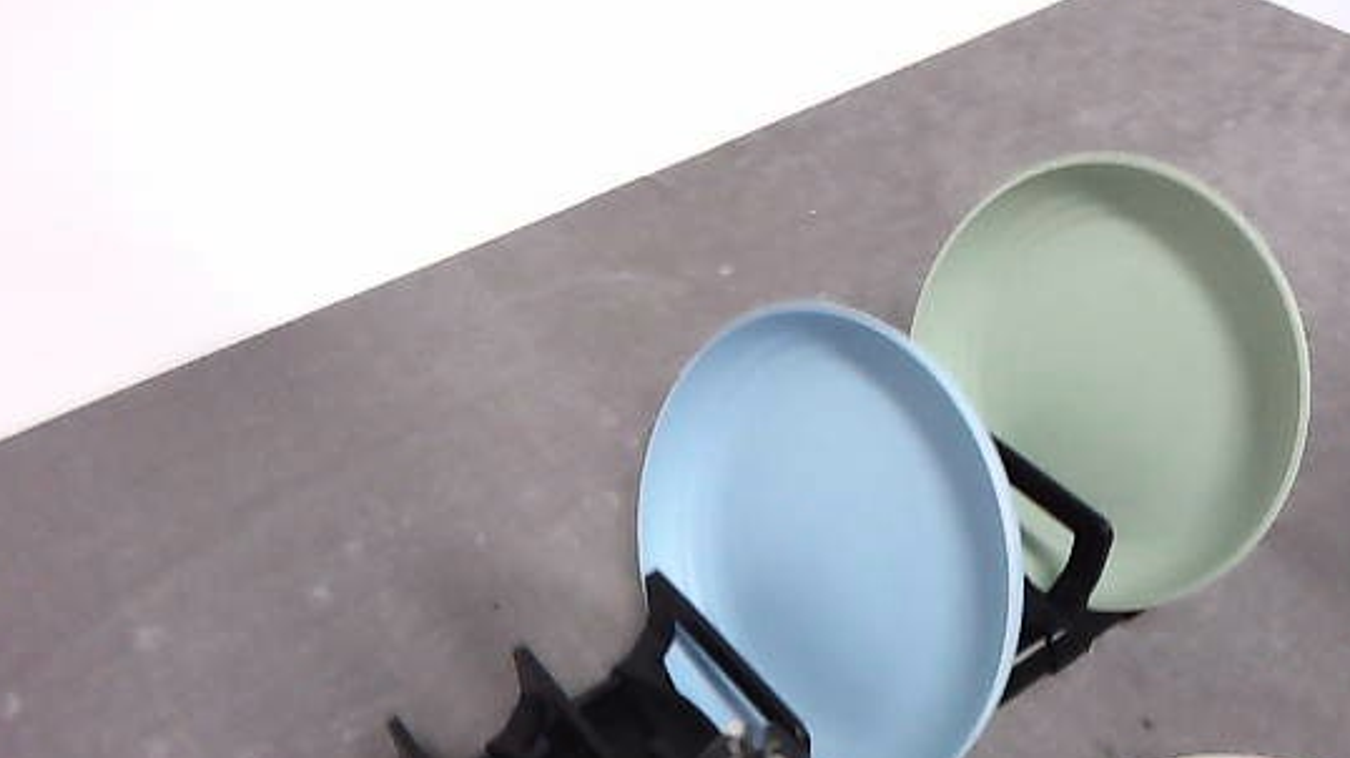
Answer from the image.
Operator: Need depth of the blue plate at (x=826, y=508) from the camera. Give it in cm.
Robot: The blue plate at (x=826, y=508) sits about 46.8 cm away.
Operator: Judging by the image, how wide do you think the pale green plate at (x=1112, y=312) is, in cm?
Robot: It measures about 14.7 cm.
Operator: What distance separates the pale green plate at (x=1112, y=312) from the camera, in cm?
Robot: 51.4 cm from the camera.
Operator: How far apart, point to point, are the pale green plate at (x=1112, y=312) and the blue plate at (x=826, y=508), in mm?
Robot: Straight line: 165 mm.
